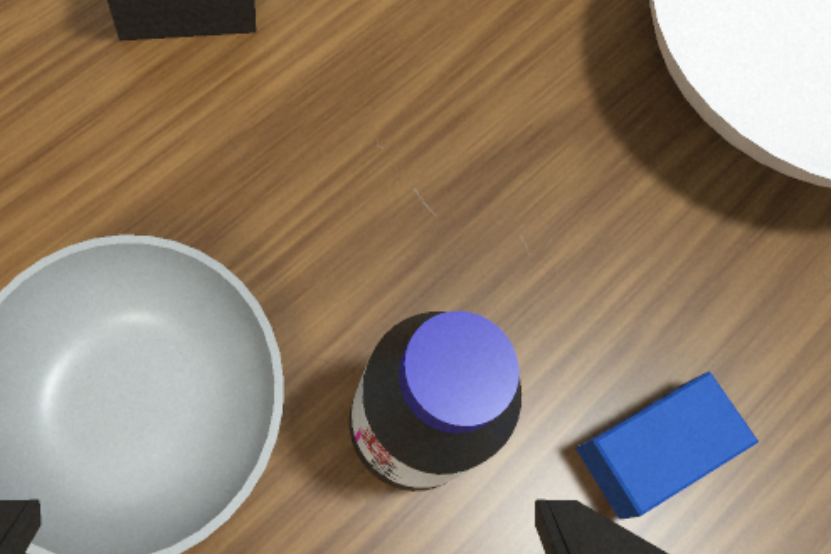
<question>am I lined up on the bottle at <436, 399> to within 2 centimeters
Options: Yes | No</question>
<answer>No</answer>
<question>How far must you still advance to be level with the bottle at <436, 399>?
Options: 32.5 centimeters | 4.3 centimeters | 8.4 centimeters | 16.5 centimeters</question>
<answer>8.4 centimeters</answer>
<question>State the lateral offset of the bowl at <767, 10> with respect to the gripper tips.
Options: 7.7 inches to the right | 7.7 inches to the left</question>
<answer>7.7 inches to the right</answer>
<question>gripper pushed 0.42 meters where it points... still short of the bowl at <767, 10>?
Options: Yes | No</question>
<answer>No</answer>
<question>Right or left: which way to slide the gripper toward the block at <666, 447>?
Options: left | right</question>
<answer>right</answer>
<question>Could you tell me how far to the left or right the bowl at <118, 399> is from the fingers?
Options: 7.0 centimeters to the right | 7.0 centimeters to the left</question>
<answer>7.0 centimeters to the left</answer>
